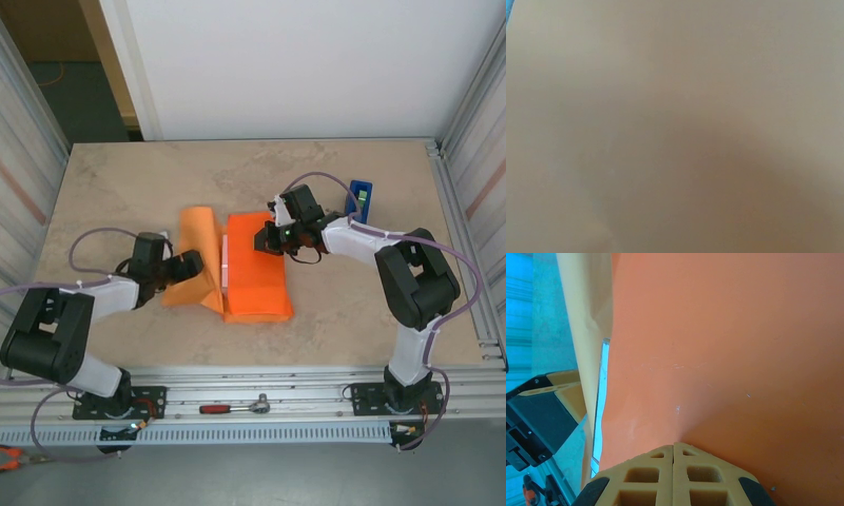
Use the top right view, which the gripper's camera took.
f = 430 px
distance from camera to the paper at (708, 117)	11.1cm
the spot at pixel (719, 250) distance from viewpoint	10.8cm
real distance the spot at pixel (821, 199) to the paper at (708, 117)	3.5cm
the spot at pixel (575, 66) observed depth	10.6cm
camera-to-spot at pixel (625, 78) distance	10.8cm
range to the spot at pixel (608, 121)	10.6cm
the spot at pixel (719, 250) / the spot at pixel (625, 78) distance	4.9cm
